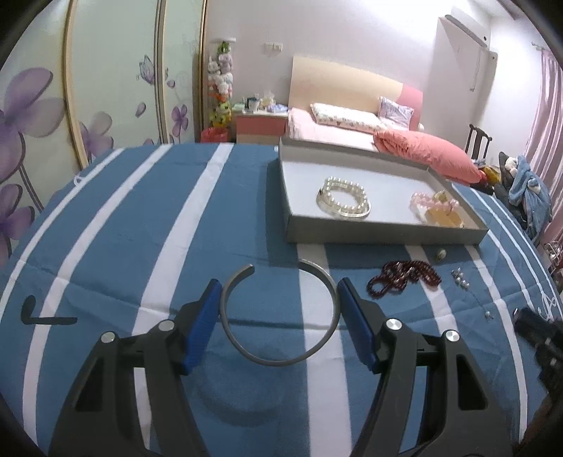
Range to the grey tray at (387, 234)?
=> 8.1 in
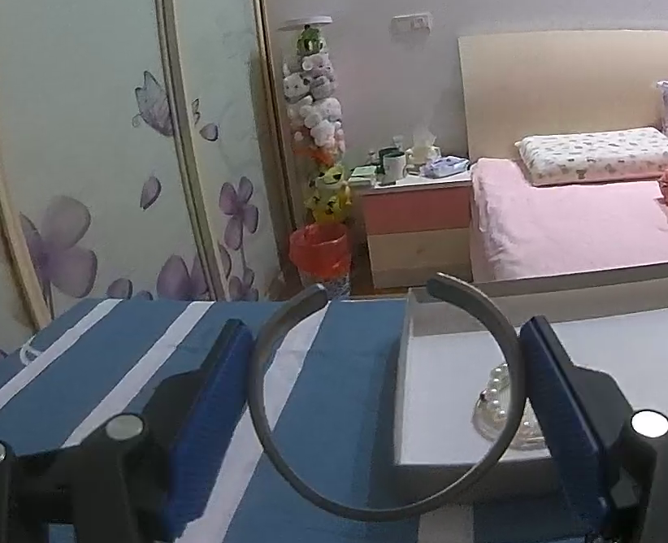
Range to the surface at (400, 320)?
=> 17.3 in
